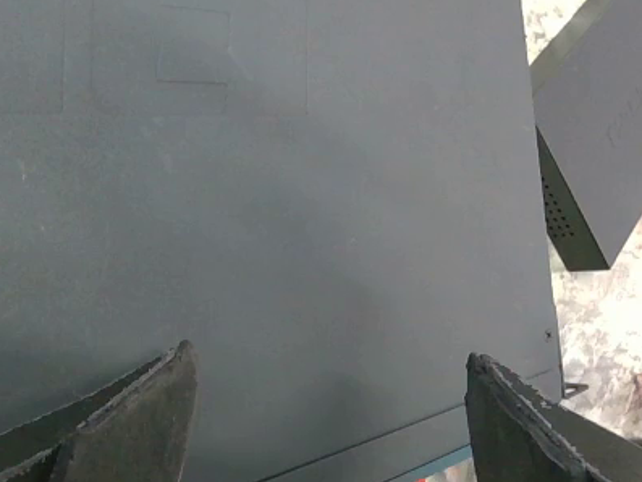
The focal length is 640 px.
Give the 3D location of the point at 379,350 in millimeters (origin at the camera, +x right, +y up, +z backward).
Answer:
(19, -36, -204)

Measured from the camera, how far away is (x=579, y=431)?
0.302ft

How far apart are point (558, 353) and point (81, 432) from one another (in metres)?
0.213

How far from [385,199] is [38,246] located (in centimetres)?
10.7

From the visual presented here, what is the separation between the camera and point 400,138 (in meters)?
0.216

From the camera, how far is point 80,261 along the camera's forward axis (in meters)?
0.155

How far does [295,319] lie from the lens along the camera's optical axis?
18.7cm

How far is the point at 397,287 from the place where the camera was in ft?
0.689

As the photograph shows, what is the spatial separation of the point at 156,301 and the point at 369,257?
0.071 metres

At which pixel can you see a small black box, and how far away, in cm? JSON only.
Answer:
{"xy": [616, 107], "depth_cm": 32.7}

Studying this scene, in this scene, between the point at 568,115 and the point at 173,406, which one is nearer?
the point at 173,406

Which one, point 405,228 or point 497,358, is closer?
point 405,228

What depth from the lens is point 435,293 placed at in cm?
21.9

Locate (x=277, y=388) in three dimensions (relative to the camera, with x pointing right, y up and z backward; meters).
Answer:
(-0.013, -0.043, -0.182)

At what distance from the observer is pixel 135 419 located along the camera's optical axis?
10.9 centimetres

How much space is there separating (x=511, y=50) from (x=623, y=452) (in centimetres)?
20.0

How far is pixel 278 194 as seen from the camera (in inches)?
7.38

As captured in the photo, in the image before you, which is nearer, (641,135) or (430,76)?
(430,76)
